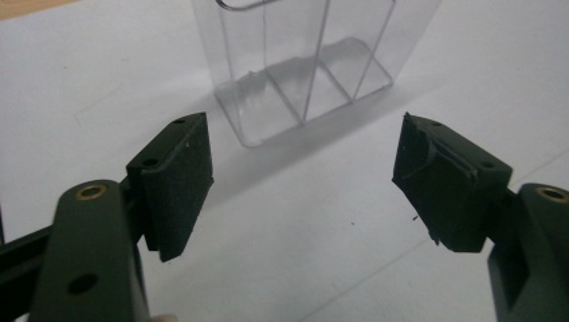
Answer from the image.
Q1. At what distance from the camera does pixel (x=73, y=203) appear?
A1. About 70 millimeters from the camera.

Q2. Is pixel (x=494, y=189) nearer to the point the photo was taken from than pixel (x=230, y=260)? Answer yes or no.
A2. yes

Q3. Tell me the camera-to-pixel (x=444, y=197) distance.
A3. 86 millimeters, roughly.

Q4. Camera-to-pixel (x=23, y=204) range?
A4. It's about 166 millimeters away.

